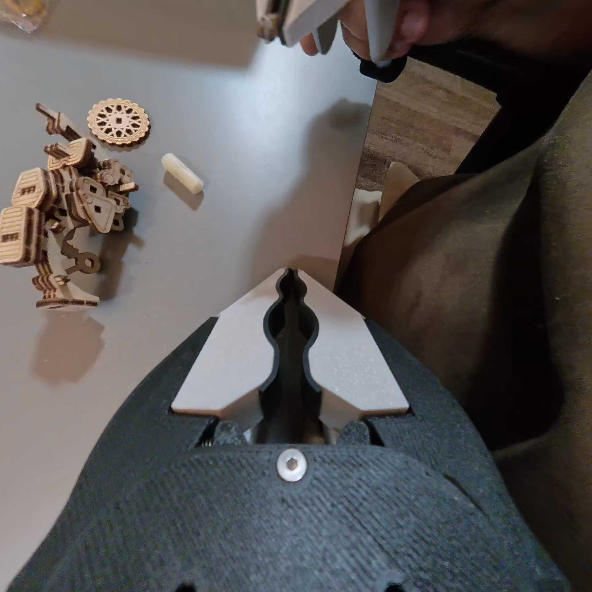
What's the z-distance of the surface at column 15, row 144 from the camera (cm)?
approx. 14.1 centimetres
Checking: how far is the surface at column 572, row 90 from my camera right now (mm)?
approx. 181 millimetres
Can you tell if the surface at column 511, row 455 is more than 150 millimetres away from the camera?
no
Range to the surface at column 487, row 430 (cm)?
approx. 10.8 centimetres
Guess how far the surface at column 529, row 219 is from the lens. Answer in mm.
approx. 122 millimetres
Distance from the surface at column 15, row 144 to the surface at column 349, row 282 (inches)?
approx. 8.3 inches
